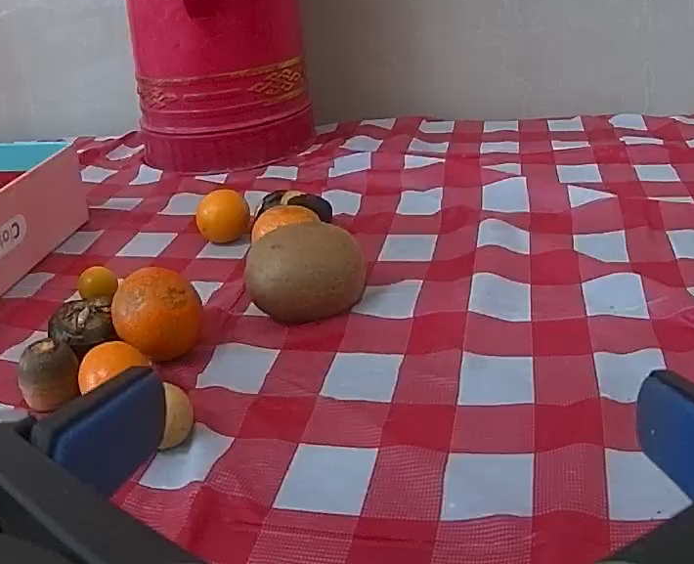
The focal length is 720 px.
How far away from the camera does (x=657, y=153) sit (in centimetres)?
50.5

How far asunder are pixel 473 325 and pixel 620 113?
40.1 cm

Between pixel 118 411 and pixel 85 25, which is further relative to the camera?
pixel 85 25

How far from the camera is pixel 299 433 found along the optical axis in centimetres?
27.7

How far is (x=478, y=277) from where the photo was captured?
366mm

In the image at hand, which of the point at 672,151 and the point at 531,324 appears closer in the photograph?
the point at 531,324

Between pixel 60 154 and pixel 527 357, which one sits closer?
pixel 527 357

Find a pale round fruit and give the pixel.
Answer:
(176,415)

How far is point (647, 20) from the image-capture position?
59.0cm

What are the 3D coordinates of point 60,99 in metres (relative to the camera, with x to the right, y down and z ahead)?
(-0.322, -0.195, 0.747)

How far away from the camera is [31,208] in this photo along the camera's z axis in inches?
16.83

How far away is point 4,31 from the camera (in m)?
0.726

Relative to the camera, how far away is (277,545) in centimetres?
22.4

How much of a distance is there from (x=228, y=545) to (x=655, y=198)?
0.329 m

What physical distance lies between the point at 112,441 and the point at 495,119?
0.605m

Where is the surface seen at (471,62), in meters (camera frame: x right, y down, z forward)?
(0.114, -0.202, 0.643)

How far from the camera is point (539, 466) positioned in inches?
9.59

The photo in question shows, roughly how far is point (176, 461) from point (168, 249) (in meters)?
0.205
